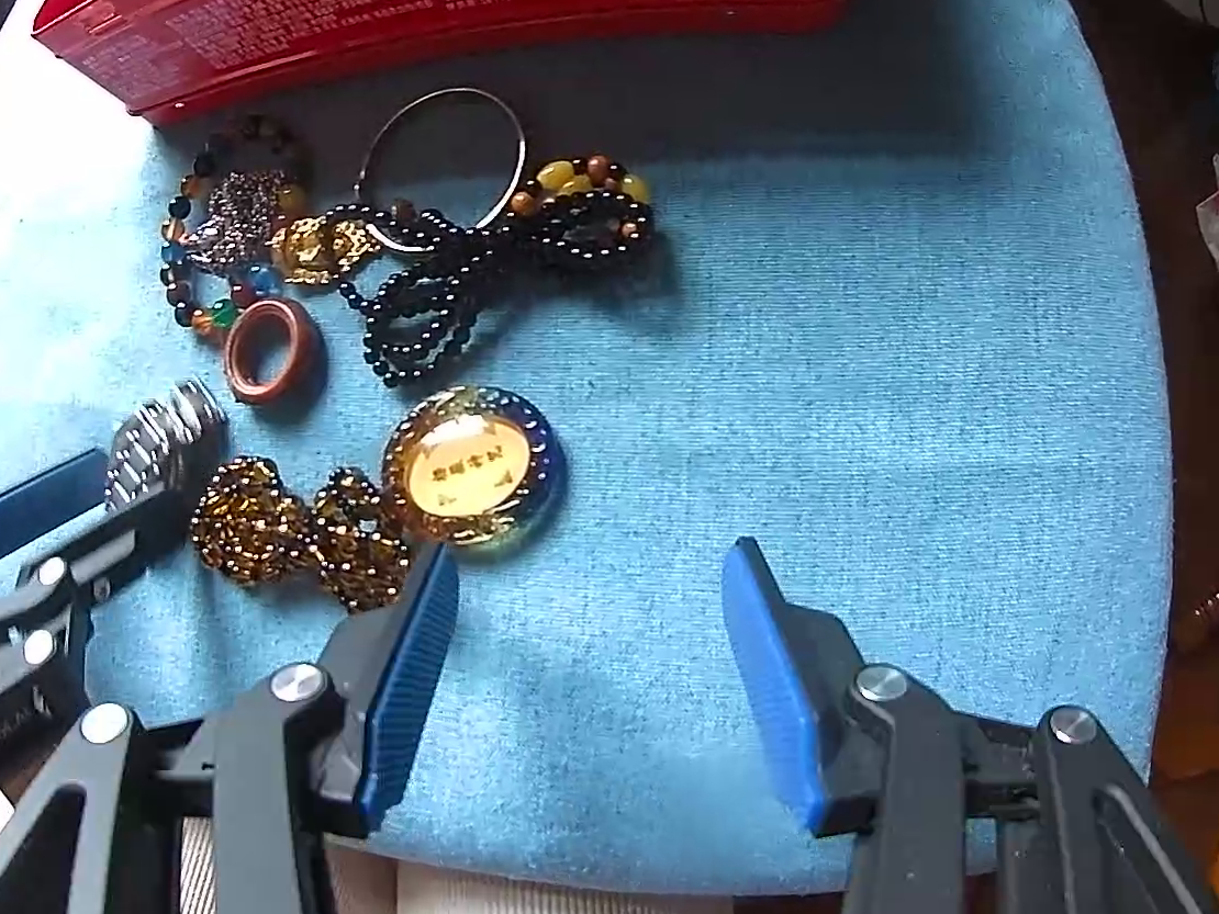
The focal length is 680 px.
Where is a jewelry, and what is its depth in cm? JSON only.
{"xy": [474, 462], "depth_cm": 14.3}
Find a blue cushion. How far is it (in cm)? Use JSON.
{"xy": [890, 353], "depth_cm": 13.5}
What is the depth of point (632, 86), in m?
0.16
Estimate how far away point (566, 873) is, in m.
0.13
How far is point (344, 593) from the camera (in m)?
0.14
